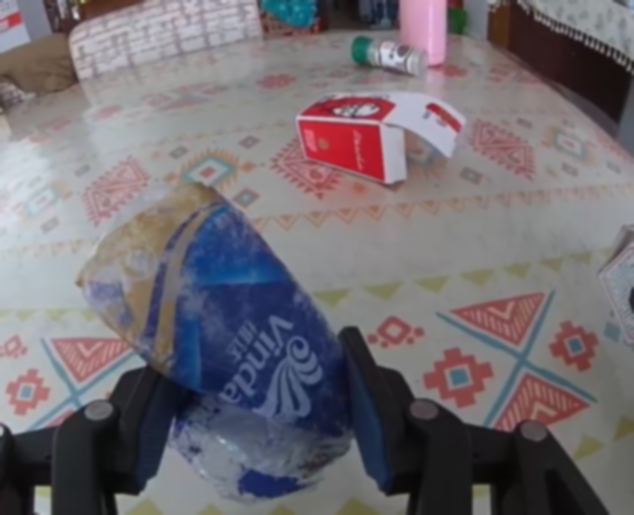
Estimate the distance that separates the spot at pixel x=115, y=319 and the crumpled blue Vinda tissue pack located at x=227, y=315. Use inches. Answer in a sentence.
A string stretched from the spot at pixel x=115, y=319 to the crumpled blue Vinda tissue pack located at x=227, y=315 would measure 1.0 in.
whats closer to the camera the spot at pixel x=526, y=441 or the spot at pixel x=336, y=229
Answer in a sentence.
Out of the spot at pixel x=526, y=441 and the spot at pixel x=336, y=229, closest to the camera is the spot at pixel x=526, y=441.
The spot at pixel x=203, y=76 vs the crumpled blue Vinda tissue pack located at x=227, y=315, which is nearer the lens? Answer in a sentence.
From the camera's viewpoint, the closer of the spot at pixel x=203, y=76 and the crumpled blue Vinda tissue pack located at x=227, y=315 is the crumpled blue Vinda tissue pack located at x=227, y=315.
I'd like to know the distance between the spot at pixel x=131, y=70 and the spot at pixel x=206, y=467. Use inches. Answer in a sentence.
Going straight from the spot at pixel x=131, y=70 to the spot at pixel x=206, y=467 covers 29.3 in.
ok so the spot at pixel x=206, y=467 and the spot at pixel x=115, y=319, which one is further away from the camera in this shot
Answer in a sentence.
Of the spot at pixel x=206, y=467 and the spot at pixel x=115, y=319, the one with the larger depth is the spot at pixel x=206, y=467.
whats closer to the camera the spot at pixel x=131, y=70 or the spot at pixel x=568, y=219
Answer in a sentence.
In the depth comparison of the spot at pixel x=131, y=70 and the spot at pixel x=568, y=219, the closer one is the spot at pixel x=568, y=219.
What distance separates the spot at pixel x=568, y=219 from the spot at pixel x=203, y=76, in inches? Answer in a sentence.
A string stretched from the spot at pixel x=568, y=219 to the spot at pixel x=203, y=76 would measure 20.4 in.
